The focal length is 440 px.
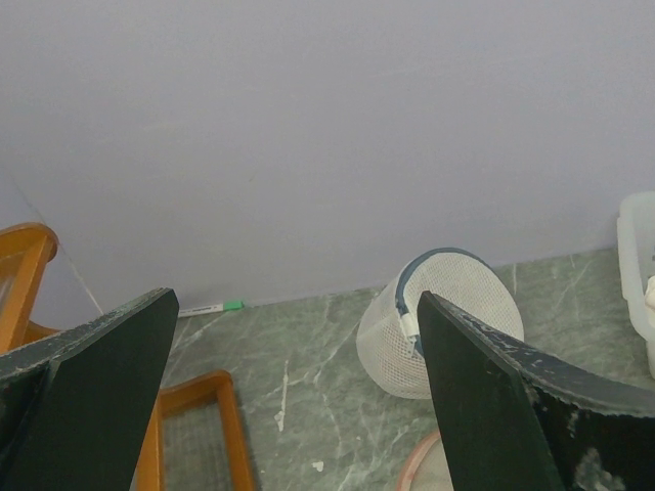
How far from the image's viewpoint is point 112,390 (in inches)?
3.98

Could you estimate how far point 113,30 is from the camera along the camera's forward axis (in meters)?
0.481

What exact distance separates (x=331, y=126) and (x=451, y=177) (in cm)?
17.6

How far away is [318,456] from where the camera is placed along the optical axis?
19.18 inches

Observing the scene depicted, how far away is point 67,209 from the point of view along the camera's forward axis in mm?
613

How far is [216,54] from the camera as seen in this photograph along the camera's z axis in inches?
19.73

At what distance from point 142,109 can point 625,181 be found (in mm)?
638

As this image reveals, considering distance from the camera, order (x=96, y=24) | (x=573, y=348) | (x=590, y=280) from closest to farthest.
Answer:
1. (x=96, y=24)
2. (x=573, y=348)
3. (x=590, y=280)

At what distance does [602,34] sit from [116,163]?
603 millimetres

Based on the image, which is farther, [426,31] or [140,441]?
[426,31]

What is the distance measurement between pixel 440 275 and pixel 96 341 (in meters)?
0.442

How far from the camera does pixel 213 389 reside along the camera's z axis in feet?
1.839

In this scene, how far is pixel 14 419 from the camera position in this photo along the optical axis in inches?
2.68

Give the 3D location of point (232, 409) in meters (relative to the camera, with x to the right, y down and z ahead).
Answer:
(-0.114, 0.198, 0.527)

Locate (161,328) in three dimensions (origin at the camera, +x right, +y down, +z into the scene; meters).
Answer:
(-0.051, 0.026, 0.134)

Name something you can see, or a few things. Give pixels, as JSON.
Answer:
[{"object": "white mesh dome bag", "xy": [467, 289]}]

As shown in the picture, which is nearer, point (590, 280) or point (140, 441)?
point (140, 441)

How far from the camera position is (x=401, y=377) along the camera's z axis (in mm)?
482
